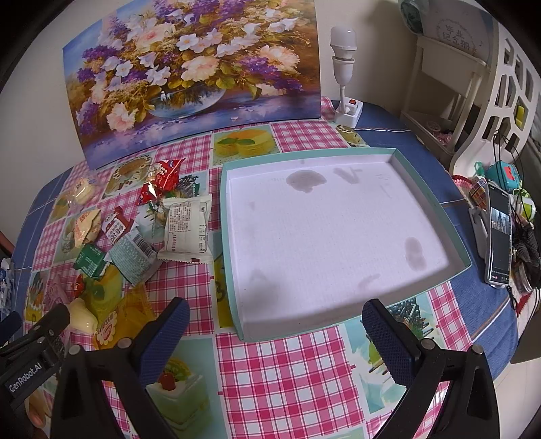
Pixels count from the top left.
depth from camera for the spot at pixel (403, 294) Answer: Depth: 7.7 in.
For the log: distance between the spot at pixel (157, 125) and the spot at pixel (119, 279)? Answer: Looks like 13.0 in.
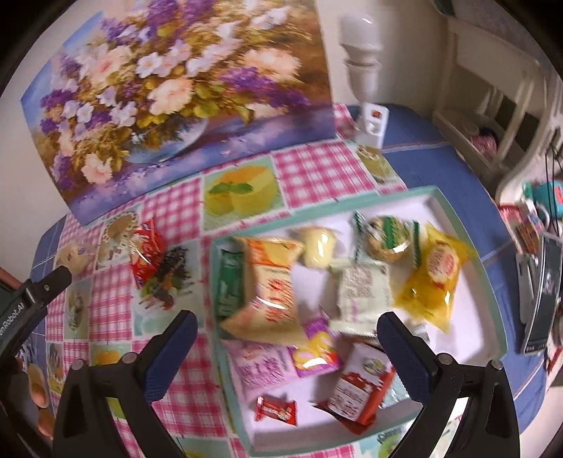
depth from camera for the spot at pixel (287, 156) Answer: Depth: 12.7 in.
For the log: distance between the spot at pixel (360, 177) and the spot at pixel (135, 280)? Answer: Looks like 13.7 in.
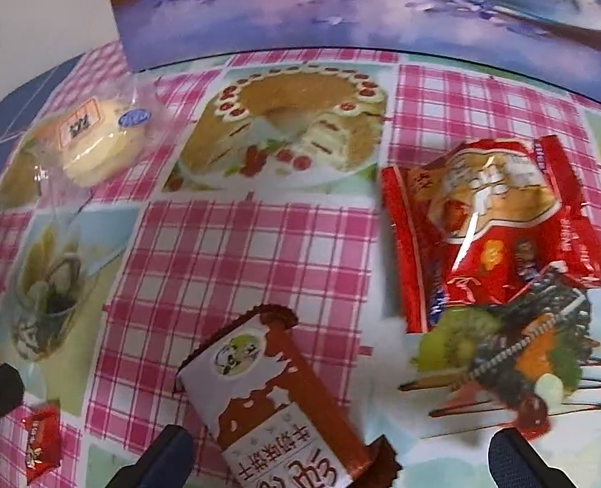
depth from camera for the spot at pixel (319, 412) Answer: Depth: 3.9 in.
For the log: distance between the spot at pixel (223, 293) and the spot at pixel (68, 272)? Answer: Looks like 4.3 in.
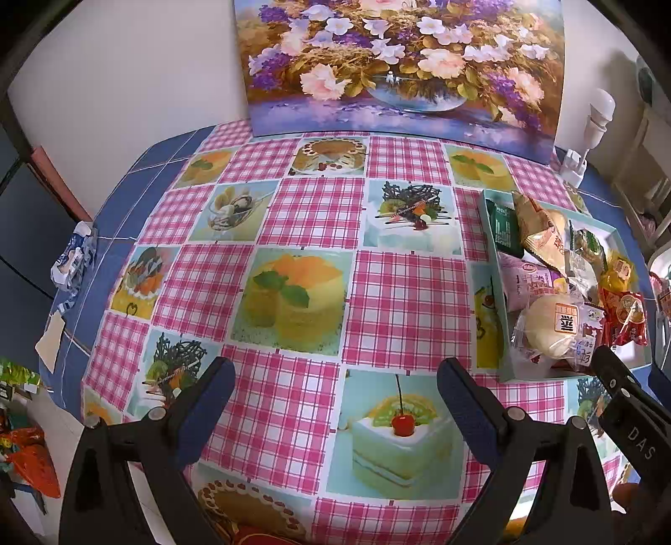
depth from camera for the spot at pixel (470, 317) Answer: Depth: 9.1 in.
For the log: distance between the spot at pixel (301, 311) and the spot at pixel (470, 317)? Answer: Looks like 6.7 in.
